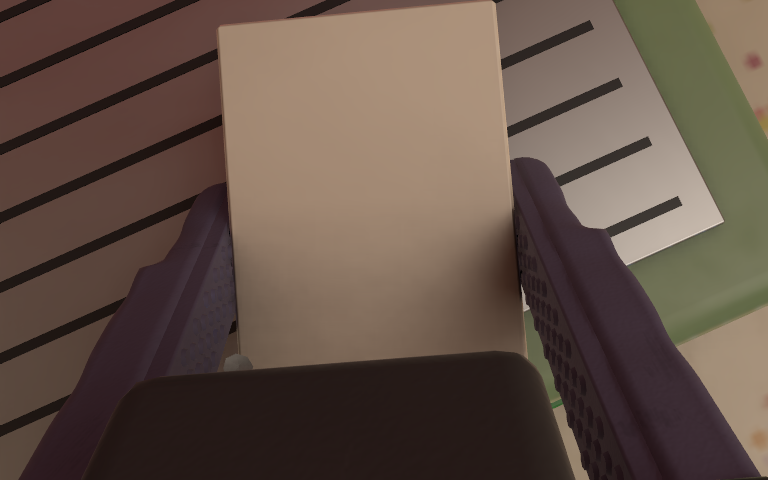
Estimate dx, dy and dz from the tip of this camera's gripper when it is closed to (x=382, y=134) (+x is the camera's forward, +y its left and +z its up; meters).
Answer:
(-0.025, -0.002, 0.013)

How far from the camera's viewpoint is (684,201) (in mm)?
206

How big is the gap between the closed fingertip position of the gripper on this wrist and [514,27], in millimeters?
83

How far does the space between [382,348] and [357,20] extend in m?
0.069

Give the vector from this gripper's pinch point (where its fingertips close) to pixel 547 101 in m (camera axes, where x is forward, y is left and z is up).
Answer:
(0.042, -0.052, 0.033)

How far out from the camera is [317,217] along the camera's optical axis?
0.143 meters

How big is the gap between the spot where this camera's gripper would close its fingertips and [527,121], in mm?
67

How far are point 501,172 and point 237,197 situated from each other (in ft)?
0.181

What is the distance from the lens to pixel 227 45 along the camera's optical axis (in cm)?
14.6

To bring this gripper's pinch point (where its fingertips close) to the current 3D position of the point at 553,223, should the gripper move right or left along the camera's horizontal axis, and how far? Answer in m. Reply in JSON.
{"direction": "right", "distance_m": 0.035}

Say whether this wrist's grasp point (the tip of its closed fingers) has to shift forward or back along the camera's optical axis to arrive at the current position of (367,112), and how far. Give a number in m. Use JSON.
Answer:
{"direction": "back", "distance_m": 0.024}

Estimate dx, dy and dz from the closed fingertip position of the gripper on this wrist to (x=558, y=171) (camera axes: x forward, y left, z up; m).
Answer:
(0.039, -0.055, 0.011)

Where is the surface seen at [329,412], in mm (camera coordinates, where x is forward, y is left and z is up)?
(46, 4, -12)

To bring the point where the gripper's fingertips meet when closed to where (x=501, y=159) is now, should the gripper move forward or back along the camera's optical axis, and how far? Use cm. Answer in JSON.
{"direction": "back", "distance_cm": 2.6}

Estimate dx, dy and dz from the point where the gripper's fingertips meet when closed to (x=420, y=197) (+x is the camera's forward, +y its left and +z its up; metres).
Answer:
(-0.026, -0.010, 0.000)

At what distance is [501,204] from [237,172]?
5.5cm

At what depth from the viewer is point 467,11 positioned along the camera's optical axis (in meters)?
0.144

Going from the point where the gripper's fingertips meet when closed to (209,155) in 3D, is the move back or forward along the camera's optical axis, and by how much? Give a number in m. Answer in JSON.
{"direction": "forward", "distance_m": 0.044}

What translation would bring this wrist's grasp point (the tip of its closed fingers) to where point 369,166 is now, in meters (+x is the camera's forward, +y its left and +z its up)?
(-0.025, 0.001, 0.006)

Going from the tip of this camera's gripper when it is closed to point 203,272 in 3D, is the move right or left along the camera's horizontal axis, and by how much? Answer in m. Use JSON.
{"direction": "left", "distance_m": 0.031}
